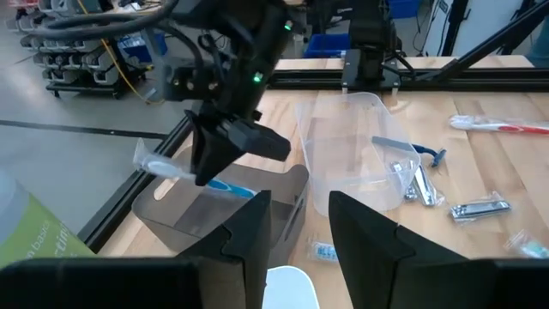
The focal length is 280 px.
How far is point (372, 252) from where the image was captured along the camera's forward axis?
0.068 metres

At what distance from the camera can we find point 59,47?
8.175 ft

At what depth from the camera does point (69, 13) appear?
2.198 m

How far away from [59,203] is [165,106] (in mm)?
1146

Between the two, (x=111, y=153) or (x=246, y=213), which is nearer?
(x=246, y=213)

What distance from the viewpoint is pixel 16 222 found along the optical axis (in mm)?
191

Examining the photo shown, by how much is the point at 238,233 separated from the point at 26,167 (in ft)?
8.979

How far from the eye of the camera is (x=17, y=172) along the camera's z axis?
6.687 feet

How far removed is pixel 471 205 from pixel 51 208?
7.074 feet

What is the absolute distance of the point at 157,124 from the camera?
2.319 metres

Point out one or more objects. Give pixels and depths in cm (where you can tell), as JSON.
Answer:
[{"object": "grey tray", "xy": [287, 193], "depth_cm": 39.3}, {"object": "toothbrush", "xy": [167, 166]}]

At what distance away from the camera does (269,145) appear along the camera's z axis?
0.781 feet

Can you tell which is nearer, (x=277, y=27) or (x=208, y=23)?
(x=208, y=23)

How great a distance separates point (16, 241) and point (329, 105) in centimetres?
52.6

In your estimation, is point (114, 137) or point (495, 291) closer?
point (495, 291)

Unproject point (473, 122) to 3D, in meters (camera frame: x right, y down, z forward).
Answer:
(0.349, -0.062, 0.487)

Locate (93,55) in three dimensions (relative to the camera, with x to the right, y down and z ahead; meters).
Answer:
(-1.658, -0.924, 2.492)

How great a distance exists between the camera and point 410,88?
60.0 cm
